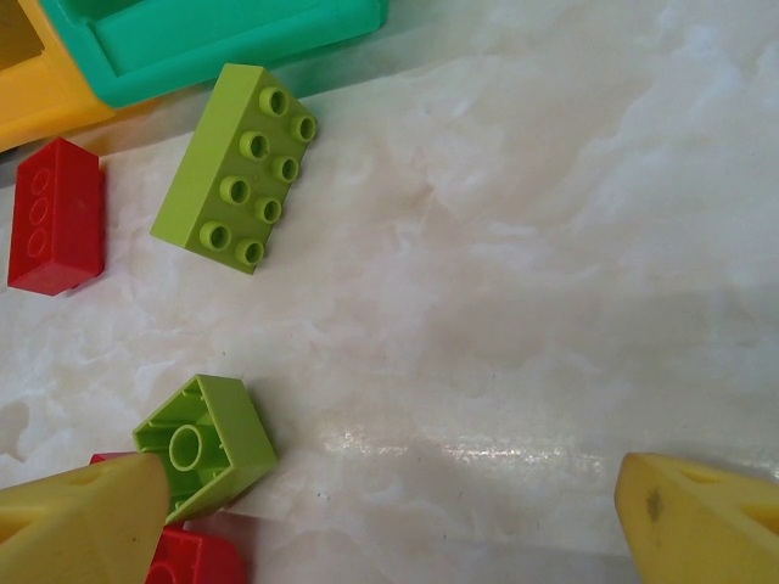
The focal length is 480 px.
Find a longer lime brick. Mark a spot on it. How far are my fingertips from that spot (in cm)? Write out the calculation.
Where the fingertips would meet: at (392, 477), depth ≈ 9.3 cm
Longer lime brick: at (220, 212), depth ≈ 15.5 cm
Forward = object depth − fingertip depth = 15.5 − 9.3 = 6.2 cm
Right of the fingertips ≈ -5.5 cm
Down from the fingertips ≈ -6.3 cm
Straight-line distance = √(forward² + right² + down²) = √(6.2² + (-5.5)² + (-6.3)²) = 10.4 cm
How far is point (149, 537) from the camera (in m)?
0.087
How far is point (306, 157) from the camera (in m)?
0.177
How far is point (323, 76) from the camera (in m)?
0.184
